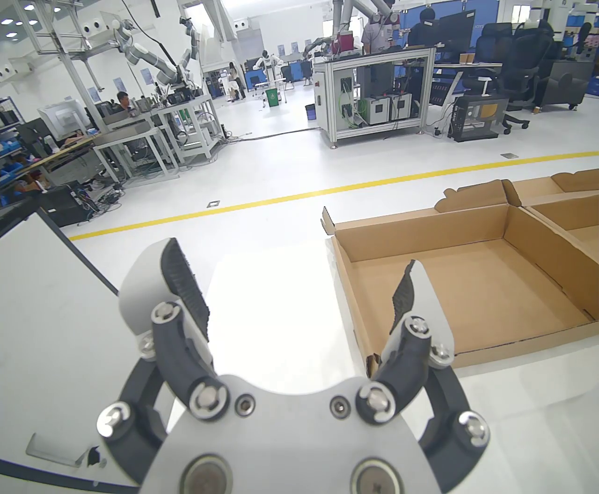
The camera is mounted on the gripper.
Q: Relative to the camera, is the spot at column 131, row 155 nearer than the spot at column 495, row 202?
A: no
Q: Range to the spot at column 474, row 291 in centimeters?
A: Its depth is about 32 cm.
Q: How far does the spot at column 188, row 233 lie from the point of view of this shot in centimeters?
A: Somewhere near 193 cm.
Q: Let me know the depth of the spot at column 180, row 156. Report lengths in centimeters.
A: 334 cm.
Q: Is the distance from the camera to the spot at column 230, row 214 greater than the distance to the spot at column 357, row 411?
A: yes
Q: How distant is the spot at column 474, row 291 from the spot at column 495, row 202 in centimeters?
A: It's about 20 cm.
